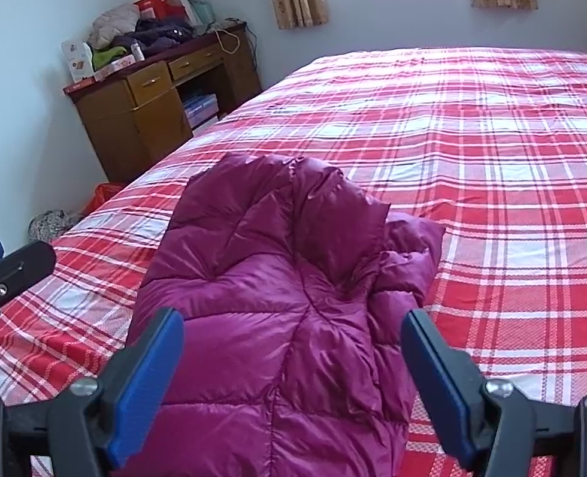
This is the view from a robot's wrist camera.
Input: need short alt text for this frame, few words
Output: Gripper over folded clothing on a bed
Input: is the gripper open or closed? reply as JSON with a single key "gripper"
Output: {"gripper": "open"}
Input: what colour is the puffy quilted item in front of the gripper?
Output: It's a purple-magenta colour.
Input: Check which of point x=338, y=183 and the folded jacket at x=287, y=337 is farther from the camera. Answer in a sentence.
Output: Between the folded jacket at x=287, y=337 and point x=338, y=183, the one that lies farther from the camera is point x=338, y=183.
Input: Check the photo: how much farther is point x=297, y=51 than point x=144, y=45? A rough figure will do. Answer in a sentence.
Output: Compared with point x=144, y=45, point x=297, y=51 is farther from the lens by 534 mm.
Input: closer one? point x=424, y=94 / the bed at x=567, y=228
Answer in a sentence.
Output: Of point x=424, y=94 and the bed at x=567, y=228, the shallower in depth is the bed at x=567, y=228.
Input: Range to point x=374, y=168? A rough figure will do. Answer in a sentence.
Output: The image puts point x=374, y=168 at a depth of 533 mm.
